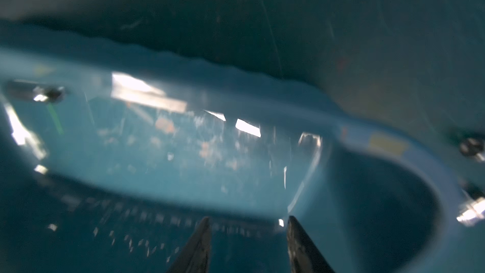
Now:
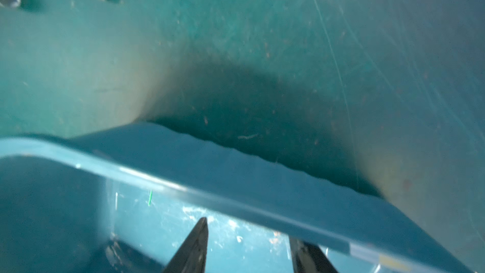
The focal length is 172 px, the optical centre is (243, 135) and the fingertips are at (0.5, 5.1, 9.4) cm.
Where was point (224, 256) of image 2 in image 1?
[161, 175]
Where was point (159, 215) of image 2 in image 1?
[78, 142]
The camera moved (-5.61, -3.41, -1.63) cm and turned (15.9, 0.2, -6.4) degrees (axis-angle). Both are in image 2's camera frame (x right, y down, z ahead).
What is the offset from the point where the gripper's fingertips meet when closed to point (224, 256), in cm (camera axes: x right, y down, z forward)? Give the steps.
Same point in image 1: (161, 175)
Lens distortion: small
With the camera's turn undone = (161, 175) rotated by (-15.9, -0.2, 6.4) degrees = (144, 219)
Disparity in x = 144 - 224 = -80 px
Pixels from centre = 144 - 243 = -99 px
Depth = (focal length * move right - pixels from centre * move ahead) / disparity = (172 * (-5.61) - (-99) * (-1.63)) / (-80) = (-964.92 - 161.37) / (-80) = -1126.29 / (-80) = 14.1 cm
Right of the camera ~ -1.6 cm
Down from the camera ~ 9.2 cm
Offset = (right, down, depth) - fingertips = (-1.6, 9.2, 14.1) - (0.5, 5.1, 9.4) = (-2.1, 4.1, 4.7) cm
Would closing now pinch that exact spot? no
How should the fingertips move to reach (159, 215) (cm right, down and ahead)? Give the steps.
Same point in image 1: (78, 142)
Lens distortion: small
With the camera's turn undone = (78, 142) rotated by (-15.9, -0.2, 6.4) degrees = (68, 172)
Disparity in x = 68 - 159 = -91 px
Pixels from centre = 68 - 243 = -175 px
Depth = (focal length * move right - pixels from centre * move ahead) / disparity = (172 * (-5.61) - (-175) * (-1.63)) / (-91) = (-964.92 - 285.25) / (-91) = -1250.17 / (-91) = 13.7 cm
Right of the camera ~ -6.7 cm
Down from the camera ~ 5.9 cm
Offset = (right, down, depth) - fingertips = (-6.7, 5.9, 13.7) - (0.5, 5.1, 9.4) = (-7.2, 0.8, 4.3) cm
Would closing now pinch that exact spot? no
